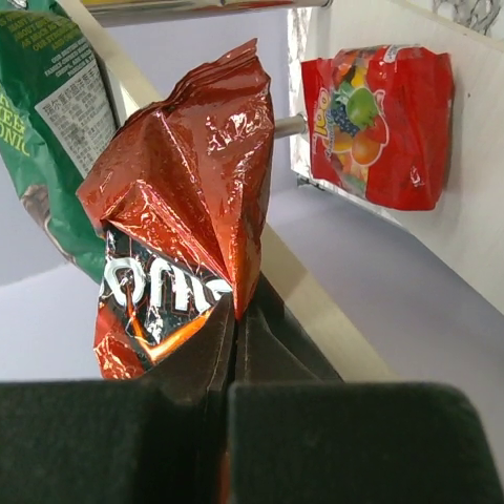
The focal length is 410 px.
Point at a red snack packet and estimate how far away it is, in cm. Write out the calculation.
Pixel: (379, 102)
Edges: (378, 47), (378, 204)
Size in the image = 204 − 47 = 157 px
Physical size ≈ 14.0 cm
Distance from the camera = focal length × physical size / size in the image = 410 × 14.0 / 157 = 36.6 cm
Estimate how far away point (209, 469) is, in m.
0.062
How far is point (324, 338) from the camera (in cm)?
12.6
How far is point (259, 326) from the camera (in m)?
0.114
